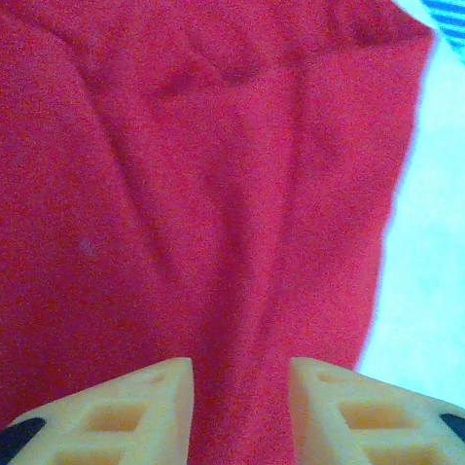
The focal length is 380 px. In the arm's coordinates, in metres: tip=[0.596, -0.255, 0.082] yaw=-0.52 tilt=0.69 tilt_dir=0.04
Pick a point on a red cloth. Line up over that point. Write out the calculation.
Red cloth: at (166, 174)
Spot straight below the gripper: (154, 320)
Error right in the image ≈ 0.006 m
Error up in the image ≈ 0.052 m
Image right, in the arm's axes = (cos(yaw), sin(yaw)) = (cos(-0.52), sin(-0.52)) = (0.868, -0.497)
Image up, in the arm's axes = (-sin(yaw), cos(yaw)) = (0.497, 0.868)
Move = error right × image right + error up × image up = 0.006 × (0.868, -0.497) + 0.052 × (0.497, 0.868) = (0.031, 0.042) m
Goal = tip + move = (0.596, -0.255) + (0.031, 0.042) = (0.627, -0.213) m
Distance to move = √(0.031² + 0.042²) = 0.052 m
Lined up before the move (within 0.02 m)? 0.052 ≥ 0.02, so no
